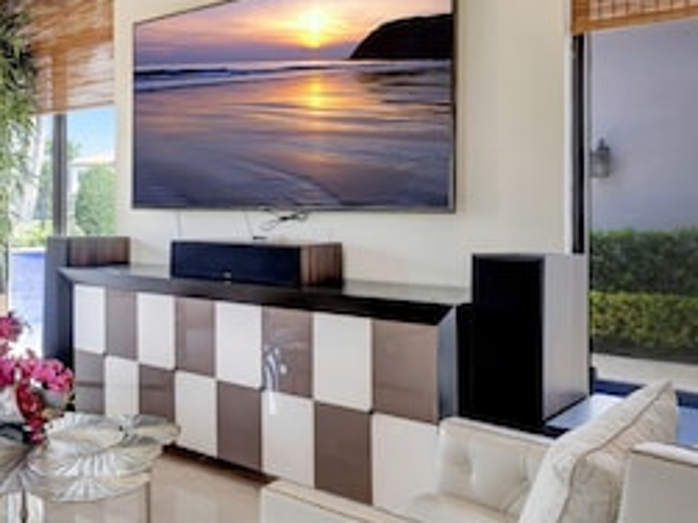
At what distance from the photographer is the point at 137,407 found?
3.67 metres

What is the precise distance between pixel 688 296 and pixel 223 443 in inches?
70.4

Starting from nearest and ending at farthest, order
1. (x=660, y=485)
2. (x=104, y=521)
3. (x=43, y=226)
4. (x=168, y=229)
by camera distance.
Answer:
(x=660, y=485), (x=104, y=521), (x=168, y=229), (x=43, y=226)

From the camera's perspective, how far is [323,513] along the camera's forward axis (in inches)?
59.9

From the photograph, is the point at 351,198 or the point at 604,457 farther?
the point at 351,198

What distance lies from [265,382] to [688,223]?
1595 mm

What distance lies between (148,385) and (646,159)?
2191mm

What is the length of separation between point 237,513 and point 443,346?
0.97 m

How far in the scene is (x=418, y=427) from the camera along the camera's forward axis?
2.85 metres

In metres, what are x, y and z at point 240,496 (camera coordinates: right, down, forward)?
(-0.44, 0.91, 3.16)

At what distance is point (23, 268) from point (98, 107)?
1.29 m

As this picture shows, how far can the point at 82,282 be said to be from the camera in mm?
3853

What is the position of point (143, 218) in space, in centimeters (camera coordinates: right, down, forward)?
(-111, -23, 416)

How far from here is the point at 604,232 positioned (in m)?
3.13

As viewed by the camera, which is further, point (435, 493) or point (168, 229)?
point (168, 229)

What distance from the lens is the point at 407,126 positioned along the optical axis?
3215 millimetres

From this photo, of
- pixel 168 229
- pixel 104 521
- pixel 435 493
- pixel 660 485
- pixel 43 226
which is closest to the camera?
pixel 660 485

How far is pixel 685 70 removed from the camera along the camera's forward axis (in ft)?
10.2

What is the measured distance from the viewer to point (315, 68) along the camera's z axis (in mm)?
3386

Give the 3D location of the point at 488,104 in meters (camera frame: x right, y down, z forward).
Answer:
(0.47, -0.58, 3.11)

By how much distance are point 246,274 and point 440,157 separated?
35.7 inches

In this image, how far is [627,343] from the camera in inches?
127
